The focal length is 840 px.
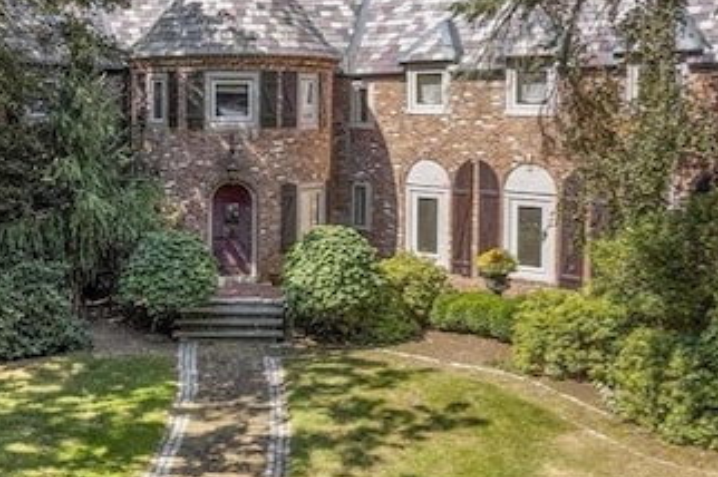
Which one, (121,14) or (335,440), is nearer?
(335,440)

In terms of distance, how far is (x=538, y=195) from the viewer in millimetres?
23634

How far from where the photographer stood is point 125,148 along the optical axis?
872 inches

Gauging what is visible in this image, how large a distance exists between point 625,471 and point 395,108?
13897mm

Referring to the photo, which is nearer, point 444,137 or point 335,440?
point 335,440

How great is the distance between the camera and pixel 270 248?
24.1 metres

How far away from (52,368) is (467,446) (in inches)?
352

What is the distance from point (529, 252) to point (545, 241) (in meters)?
0.59

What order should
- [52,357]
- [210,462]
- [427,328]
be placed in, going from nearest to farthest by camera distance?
[210,462]
[52,357]
[427,328]

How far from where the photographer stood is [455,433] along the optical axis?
15.6 metres

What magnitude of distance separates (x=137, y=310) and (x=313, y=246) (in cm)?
492

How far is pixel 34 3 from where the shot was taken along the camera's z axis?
63.4 ft

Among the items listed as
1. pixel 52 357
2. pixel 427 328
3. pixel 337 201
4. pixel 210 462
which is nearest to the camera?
pixel 210 462

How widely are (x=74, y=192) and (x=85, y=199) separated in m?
0.40

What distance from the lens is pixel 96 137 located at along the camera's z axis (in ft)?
68.2

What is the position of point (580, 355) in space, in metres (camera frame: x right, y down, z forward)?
(4.60, 2.43, 18.76)

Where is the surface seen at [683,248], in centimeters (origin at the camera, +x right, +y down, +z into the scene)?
(602, 14, 1687)

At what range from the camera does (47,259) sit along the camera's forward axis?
66.5ft

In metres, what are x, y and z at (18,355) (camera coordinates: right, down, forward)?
(-7.68, 2.67, 18.27)

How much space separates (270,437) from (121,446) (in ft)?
8.54

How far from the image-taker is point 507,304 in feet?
69.4

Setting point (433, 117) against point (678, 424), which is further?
point (433, 117)

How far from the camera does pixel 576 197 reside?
22856 millimetres
